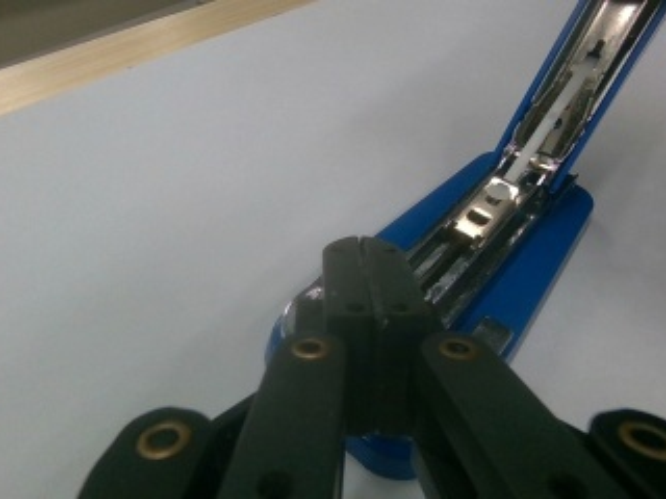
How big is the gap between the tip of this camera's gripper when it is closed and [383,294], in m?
0.028

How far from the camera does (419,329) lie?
0.081 metres

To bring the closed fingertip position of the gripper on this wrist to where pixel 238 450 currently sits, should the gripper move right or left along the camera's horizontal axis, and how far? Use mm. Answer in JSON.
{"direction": "left", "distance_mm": 16}

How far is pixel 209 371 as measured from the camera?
13.1 centimetres

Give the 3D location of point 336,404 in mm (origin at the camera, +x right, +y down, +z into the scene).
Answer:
(0, 21, 62)

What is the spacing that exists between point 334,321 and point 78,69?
0.987 ft

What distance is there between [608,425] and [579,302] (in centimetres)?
10.2

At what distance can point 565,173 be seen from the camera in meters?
0.158

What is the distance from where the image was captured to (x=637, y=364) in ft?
0.456

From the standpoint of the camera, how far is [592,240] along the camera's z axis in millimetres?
174

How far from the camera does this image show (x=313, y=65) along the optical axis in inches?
10.18

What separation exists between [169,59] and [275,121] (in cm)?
9.1

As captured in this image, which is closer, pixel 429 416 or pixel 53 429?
pixel 429 416

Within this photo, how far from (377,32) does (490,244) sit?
212 millimetres

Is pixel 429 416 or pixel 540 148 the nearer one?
pixel 429 416

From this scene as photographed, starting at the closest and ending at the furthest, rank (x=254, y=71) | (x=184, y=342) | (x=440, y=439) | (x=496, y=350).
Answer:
1. (x=440, y=439)
2. (x=496, y=350)
3. (x=184, y=342)
4. (x=254, y=71)

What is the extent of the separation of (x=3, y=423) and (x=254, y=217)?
0.101 meters

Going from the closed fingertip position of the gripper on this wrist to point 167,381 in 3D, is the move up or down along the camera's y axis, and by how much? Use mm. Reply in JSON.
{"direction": "down", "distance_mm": 31}

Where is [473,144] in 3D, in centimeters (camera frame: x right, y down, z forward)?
(6.5, -4.9, 21.3)

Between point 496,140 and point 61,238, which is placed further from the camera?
point 496,140

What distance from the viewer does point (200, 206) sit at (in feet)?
0.581

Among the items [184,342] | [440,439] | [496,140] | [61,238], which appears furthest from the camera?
[496,140]

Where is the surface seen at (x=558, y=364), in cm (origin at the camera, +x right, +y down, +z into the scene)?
(6.7, 3.5, 13.8)

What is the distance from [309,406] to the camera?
6.1cm

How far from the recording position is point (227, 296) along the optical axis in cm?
14.9

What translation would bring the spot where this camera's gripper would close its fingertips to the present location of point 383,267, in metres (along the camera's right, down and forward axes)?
(0.006, -0.004, -0.019)
